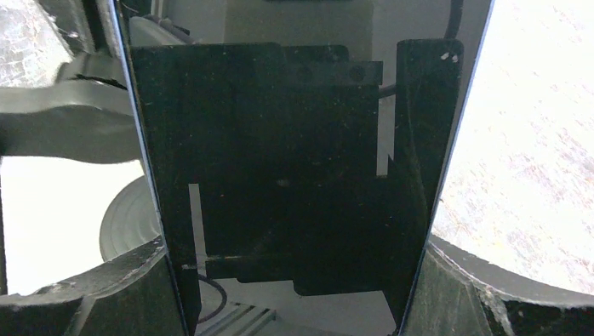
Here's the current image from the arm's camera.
closer to camera (pixel 36,147 vs pixel 333,58):
Pixel 333,58.
pixel 277,57 distance from viewpoint:
7.1 cm.
pixel 172,28 z-depth:
6.8 cm.
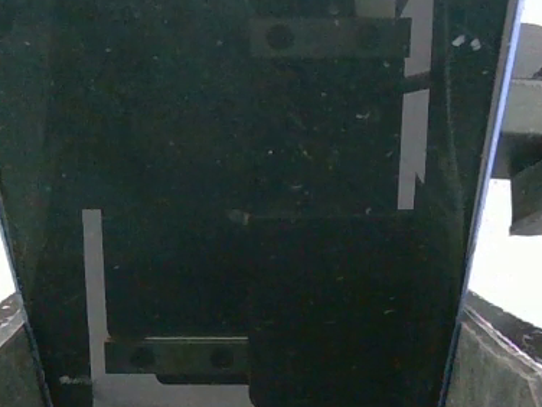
pixel 333,335 distance from viewpoint:
9.7 cm.
pixel 183,312 z-depth:
9.5 cm.
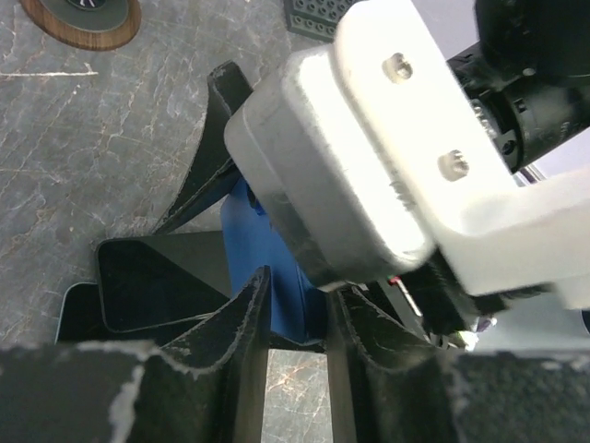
pixel 270,201 distance from viewpoint:
8.0 cm.
pixel 51,296 z-depth:
28.4 cm.
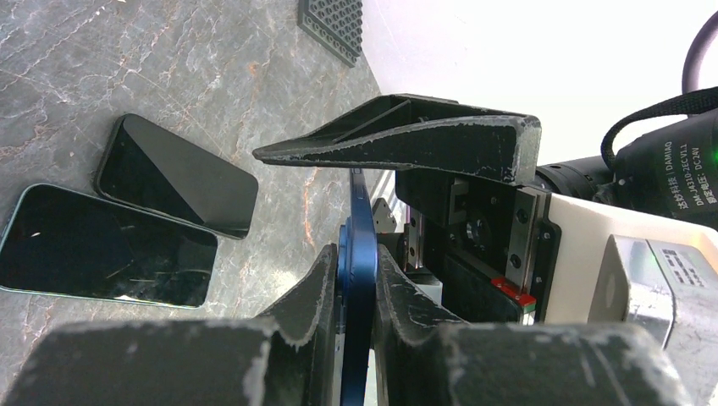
pixel 57,99 distance from viewpoint:
25.6 cm.
pixel 226,58 z-depth:
38.2 cm.
